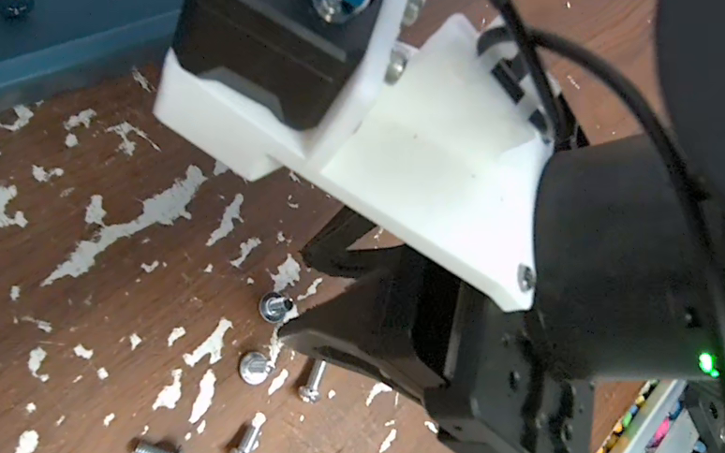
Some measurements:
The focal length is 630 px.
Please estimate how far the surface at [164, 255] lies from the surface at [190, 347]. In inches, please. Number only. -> 1.3
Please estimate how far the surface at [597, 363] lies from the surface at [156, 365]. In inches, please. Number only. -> 5.9
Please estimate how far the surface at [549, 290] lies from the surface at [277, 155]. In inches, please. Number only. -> 2.7
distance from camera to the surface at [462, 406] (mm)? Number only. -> 138
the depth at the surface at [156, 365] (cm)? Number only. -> 22.2
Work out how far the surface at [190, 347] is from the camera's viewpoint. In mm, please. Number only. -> 229
